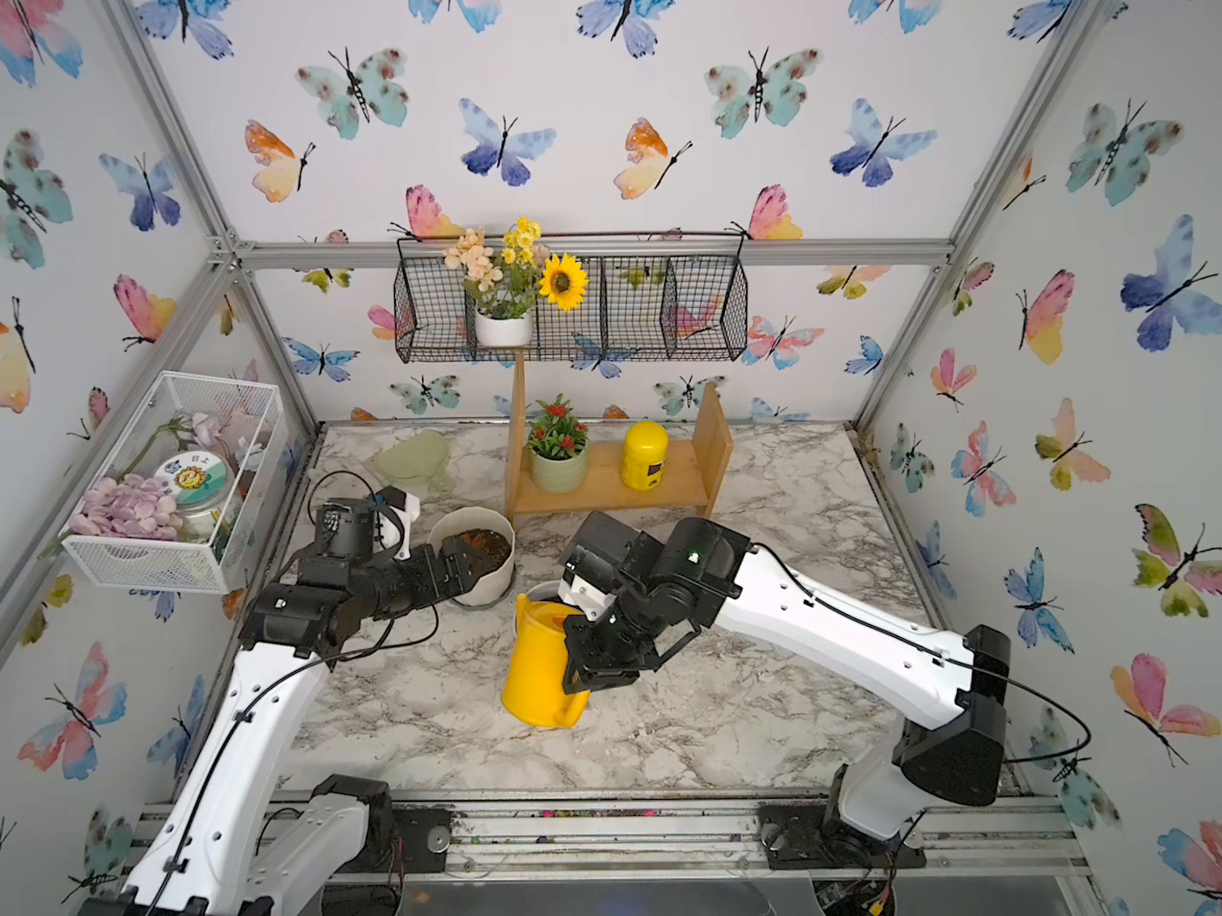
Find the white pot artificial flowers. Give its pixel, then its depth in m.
(503, 289), 0.968 m
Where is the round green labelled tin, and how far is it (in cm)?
(193, 479), 66.7 cm
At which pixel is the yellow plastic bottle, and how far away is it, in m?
(646, 443), 0.959 m
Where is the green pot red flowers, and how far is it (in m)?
(557, 441), 0.938 m
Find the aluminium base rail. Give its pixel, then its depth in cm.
(493, 834), 76.8 cm
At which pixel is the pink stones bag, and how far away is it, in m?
(131, 505), 0.606 m
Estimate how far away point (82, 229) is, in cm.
80.0
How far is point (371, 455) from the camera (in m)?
1.182
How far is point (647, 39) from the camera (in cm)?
75.6
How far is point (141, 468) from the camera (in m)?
0.704
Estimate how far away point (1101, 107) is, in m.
0.717
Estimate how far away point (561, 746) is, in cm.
83.6
